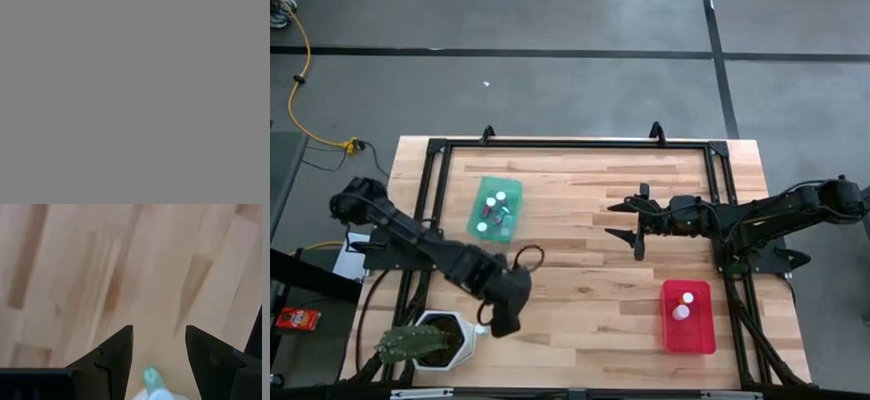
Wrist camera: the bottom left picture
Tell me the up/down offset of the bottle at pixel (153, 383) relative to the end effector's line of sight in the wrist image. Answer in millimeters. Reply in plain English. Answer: Move 137 mm down.
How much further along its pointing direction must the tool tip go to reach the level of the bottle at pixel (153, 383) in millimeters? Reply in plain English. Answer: 101 mm ahead.
